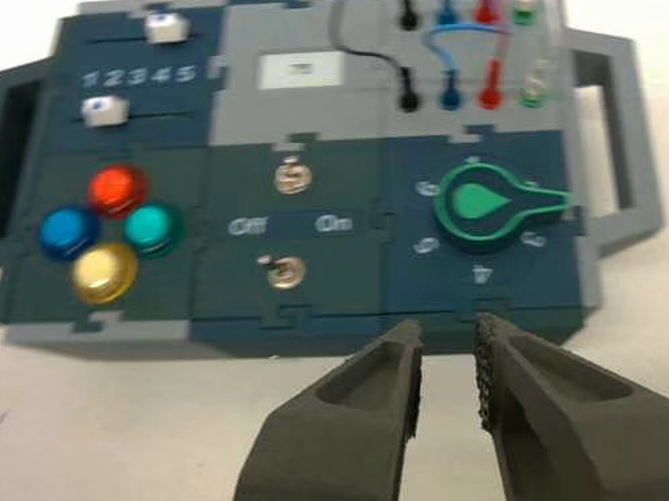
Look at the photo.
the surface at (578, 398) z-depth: 87 millimeters.
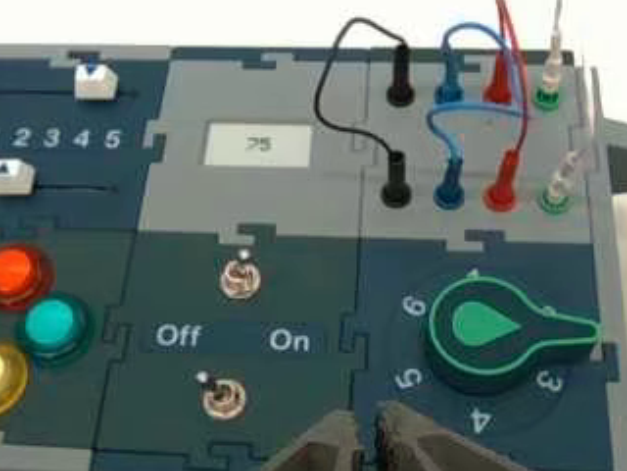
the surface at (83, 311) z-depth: 351 millimeters.
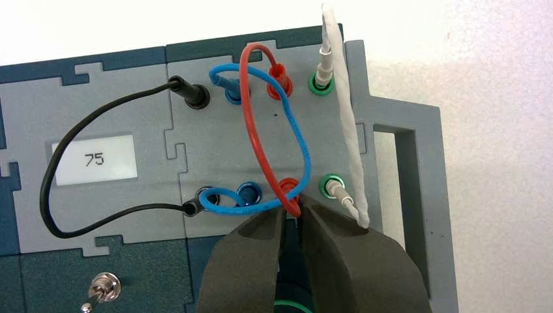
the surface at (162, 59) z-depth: 161 millimeters.
